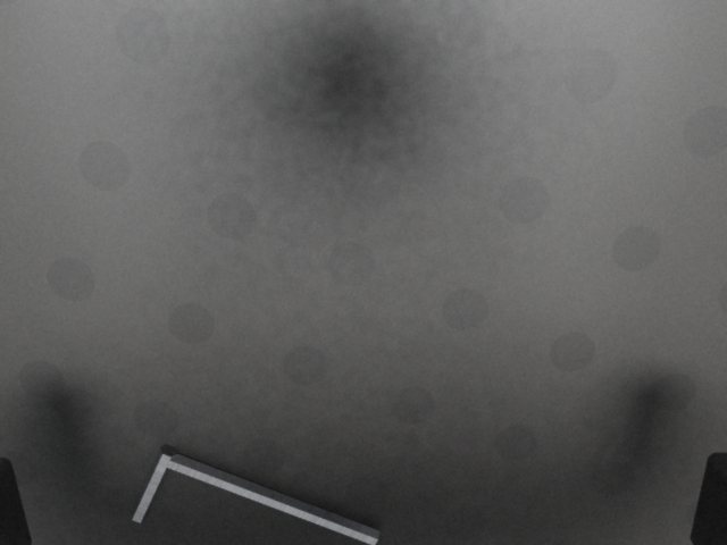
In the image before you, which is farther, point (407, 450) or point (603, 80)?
point (407, 450)

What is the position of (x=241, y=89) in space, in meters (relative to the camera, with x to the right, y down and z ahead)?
(-0.021, -0.032, 0.122)

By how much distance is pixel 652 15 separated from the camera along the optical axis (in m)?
0.117

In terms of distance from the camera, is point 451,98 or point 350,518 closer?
point 451,98

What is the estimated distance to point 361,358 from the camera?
14.2 cm

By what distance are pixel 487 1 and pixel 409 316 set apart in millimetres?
59

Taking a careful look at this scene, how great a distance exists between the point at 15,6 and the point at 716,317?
5.53 inches

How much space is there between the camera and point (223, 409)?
14.7 cm

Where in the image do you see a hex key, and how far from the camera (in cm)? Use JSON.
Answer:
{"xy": [242, 488], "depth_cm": 15.0}

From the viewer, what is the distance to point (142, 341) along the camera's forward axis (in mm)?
140

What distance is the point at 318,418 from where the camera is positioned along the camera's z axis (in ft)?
0.484

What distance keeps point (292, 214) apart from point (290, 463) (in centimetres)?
5.7

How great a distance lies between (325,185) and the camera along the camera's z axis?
0.128m

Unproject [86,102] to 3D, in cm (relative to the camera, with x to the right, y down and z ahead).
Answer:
(-4.8, -3.0, 12.2)

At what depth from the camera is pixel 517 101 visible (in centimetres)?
12.3

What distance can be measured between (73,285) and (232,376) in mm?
36

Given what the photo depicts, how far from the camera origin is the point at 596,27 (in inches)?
4.65
